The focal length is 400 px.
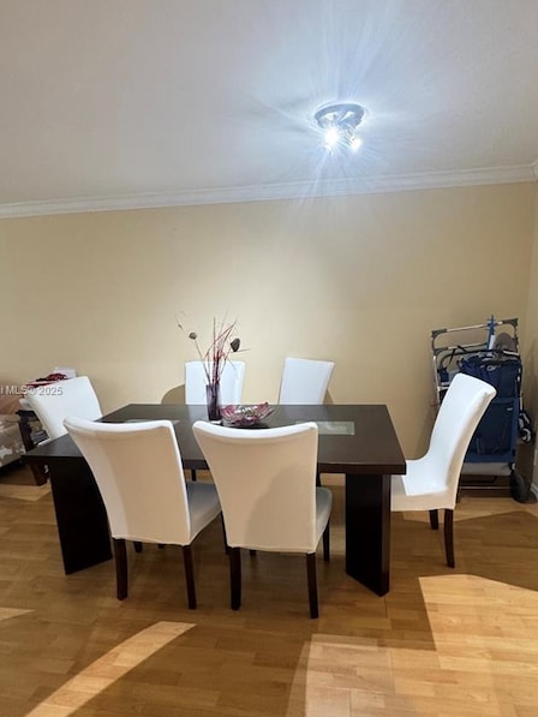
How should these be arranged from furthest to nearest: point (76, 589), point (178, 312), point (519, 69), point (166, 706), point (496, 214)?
point (178, 312)
point (496, 214)
point (76, 589)
point (519, 69)
point (166, 706)

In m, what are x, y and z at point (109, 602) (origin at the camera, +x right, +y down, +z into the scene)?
(-0.79, 1.22, 1.95)

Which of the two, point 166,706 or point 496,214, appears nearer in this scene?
point 166,706

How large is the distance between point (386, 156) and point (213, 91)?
131 cm

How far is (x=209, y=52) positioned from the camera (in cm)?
160

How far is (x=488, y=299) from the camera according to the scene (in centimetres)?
302

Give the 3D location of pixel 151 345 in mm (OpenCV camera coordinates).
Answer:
(-1024, -92, 3645)

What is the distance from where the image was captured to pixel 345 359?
10.8 ft

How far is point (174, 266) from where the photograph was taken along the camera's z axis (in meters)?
3.51

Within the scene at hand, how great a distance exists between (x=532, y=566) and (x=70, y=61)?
3129 mm

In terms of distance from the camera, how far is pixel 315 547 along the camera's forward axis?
5.49 ft

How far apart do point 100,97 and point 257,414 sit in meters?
1.65

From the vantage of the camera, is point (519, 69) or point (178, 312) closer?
point (519, 69)

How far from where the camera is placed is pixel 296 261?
329 centimetres

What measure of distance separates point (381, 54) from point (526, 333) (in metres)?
2.24

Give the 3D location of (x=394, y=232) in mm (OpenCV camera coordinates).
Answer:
(970, -942, 3114)

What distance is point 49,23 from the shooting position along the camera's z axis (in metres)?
1.47

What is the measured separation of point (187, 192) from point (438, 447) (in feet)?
8.84

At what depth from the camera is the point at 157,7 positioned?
4.55 ft

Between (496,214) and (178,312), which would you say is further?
(178,312)

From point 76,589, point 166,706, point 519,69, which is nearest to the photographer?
point 166,706

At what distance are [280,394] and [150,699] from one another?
203 cm

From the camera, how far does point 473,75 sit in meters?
1.75
